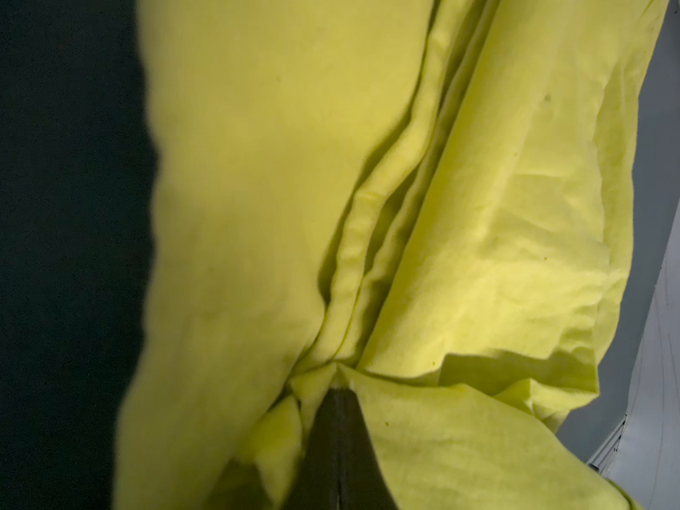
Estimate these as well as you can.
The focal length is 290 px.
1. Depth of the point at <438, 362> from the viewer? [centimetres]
Looks like 11.1 cm.
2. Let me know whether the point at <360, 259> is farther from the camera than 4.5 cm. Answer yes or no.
yes
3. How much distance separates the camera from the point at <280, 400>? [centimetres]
9.1 cm from the camera.
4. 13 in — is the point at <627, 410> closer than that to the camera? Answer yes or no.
no
